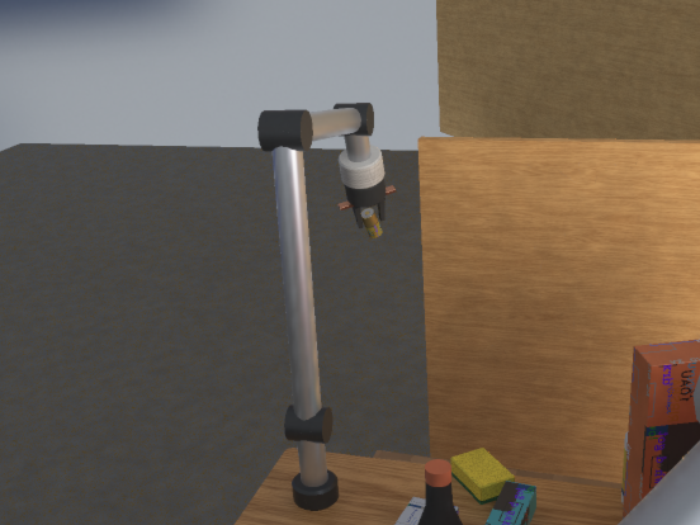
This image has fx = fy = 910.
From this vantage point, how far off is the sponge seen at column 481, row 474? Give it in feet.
4.4
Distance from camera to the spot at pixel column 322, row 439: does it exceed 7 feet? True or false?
False.
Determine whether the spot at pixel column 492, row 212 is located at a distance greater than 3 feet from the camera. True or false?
True.
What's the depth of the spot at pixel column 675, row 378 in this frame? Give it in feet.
3.4
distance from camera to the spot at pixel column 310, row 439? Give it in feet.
4.2
